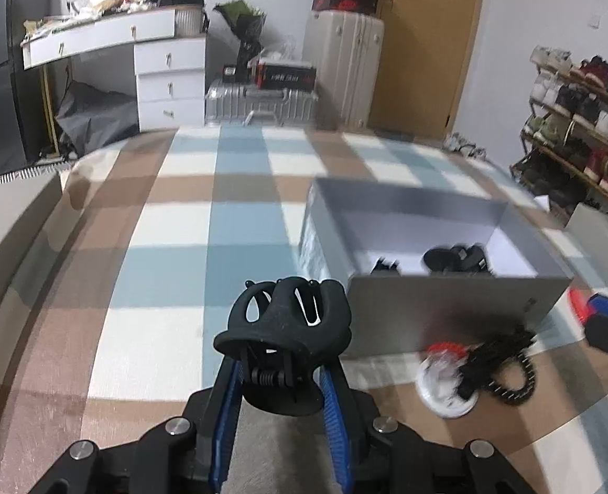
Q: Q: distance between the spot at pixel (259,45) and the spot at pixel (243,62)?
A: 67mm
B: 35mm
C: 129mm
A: C
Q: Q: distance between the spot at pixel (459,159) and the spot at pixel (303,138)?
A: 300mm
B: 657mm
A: A
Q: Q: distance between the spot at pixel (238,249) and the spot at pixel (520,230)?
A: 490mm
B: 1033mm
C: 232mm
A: C
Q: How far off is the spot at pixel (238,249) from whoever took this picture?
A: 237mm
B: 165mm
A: A
